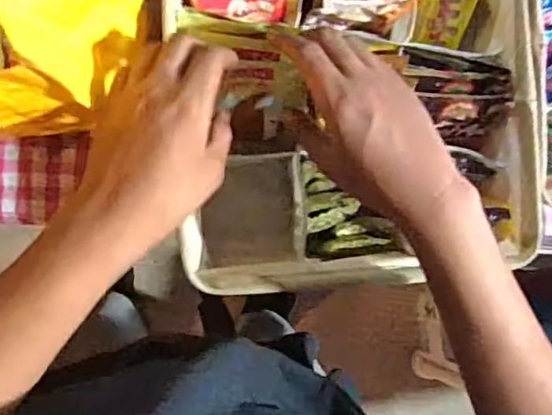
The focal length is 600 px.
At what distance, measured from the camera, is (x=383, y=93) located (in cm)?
38.6

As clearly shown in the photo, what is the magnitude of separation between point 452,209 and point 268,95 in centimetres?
18.9

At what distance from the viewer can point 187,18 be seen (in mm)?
449

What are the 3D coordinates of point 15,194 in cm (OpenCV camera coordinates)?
(-22.8, -1.3, 54.0)

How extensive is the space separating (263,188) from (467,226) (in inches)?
8.42

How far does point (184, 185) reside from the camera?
14.16 inches

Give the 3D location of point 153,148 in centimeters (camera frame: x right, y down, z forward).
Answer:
(-7.0, -3.4, 34.6)

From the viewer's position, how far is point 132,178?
345 mm

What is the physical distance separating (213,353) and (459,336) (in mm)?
160

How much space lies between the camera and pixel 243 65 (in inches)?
18.23

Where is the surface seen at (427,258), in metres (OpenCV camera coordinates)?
(0.099, 0.032, 0.389)

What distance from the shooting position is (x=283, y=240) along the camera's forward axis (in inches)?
21.35

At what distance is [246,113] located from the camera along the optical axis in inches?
20.73

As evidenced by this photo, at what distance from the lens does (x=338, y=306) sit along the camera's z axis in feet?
4.798

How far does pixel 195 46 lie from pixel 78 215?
0.422 ft

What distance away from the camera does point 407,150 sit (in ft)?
1.242
